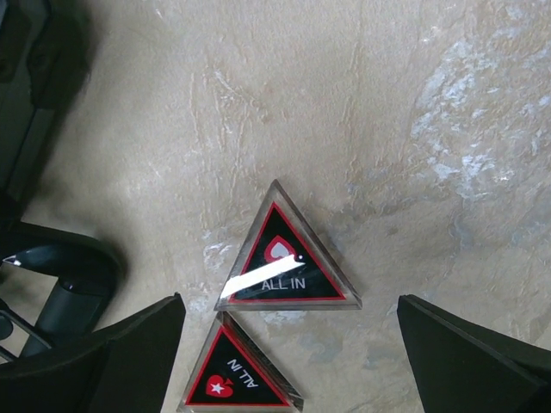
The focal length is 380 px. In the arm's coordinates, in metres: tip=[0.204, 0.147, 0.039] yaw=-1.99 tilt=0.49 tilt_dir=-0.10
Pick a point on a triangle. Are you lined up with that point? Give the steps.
Triangle: at (286, 275)
Going straight down, the gripper lands at: (300, 274)
Error right in the image ~ -0.007 m
Error up in the image ~ -0.001 m
Image right, in the arm's axes = (cos(yaw), sin(yaw)) = (cos(-1.99), sin(-1.99)) = (-0.407, -0.913)
Image up, in the arm's axes = (-sin(yaw), cos(yaw)) = (0.913, -0.407)
Move = error right * image right + error up * image up = -0.007 * (-0.407, -0.913) + (-0.001) * (0.913, -0.407) = (0.002, 0.007) m
Target = tip + move = (0.204, 0.147) + (0.002, 0.007) = (0.206, 0.154) m
Length of the move = sqrt(0.002**2 + 0.007**2) = 0.007 m
Lined up (within 0.02 m)? 0.007 < 0.02, so yes
